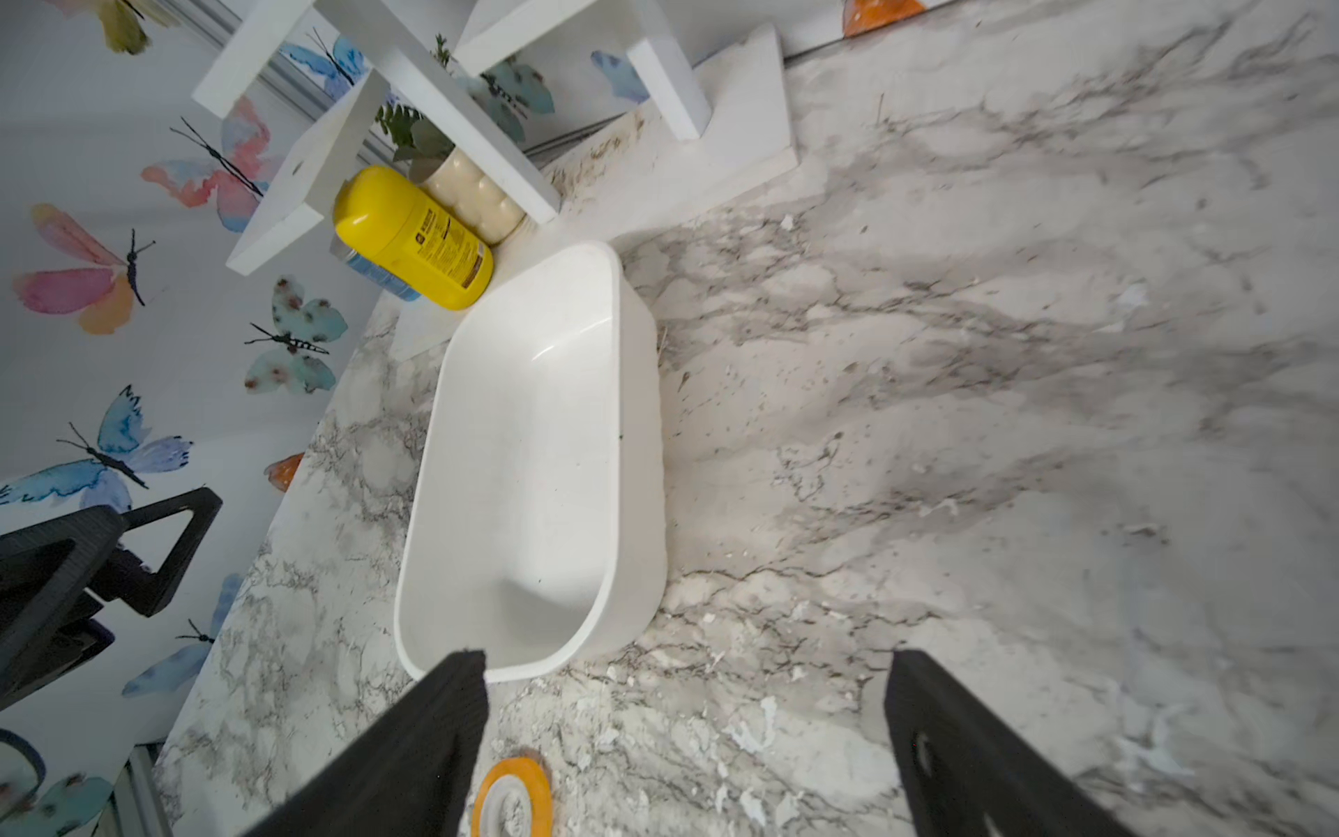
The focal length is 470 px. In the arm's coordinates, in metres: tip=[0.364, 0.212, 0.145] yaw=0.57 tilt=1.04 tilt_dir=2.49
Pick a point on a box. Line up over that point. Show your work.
Box: at (642, 434)
Where the gripper would land: (838, 683)
Offset right in the picture ≈ -0.076 m
Offset up in the picture ≈ 0.109 m
Picture right, in the arm's axes = (cos(yaw), sin(yaw)) = (cos(0.57), sin(0.57)) = (0.842, 0.540)
Picture up, in the arm's axes = (-sin(yaw), cos(yaw)) = (-0.540, 0.842)
Move = offset right * picture right + offset up * picture up = -0.076 * (0.842, 0.540) + 0.109 * (-0.540, 0.842) = (-0.123, 0.051) m
Goal = tip + move = (0.364, 0.212) + (-0.123, 0.051) = (0.241, 0.263) m
Length of the move = sqrt((-0.123)^2 + 0.051^2) = 0.133 m
Lined up to begin with (within 0.02 m)? 0.133 >= 0.02, so no
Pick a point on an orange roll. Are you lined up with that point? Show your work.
Orange roll: at (508, 769)
Where the gripper would land: (838, 683)
Offset right in the picture ≈ -0.193 m
Offset up in the picture ≈ -0.043 m
Picture right, in the arm's axes = (cos(yaw), sin(yaw)) = (cos(0.57), sin(0.57)) = (0.842, 0.540)
Picture up, in the arm's axes = (-sin(yaw), cos(yaw)) = (-0.540, 0.842)
Move = offset right * picture right + offset up * picture up = -0.193 * (0.842, 0.540) + (-0.043) * (-0.540, 0.842) = (-0.139, -0.140) m
Goal = tip + move = (0.364, 0.212) + (-0.139, -0.140) = (0.225, 0.072) m
Length of the move = sqrt((-0.139)^2 + (-0.140)^2) = 0.197 m
Lined up (within 0.02 m)? 0.197 >= 0.02, so no
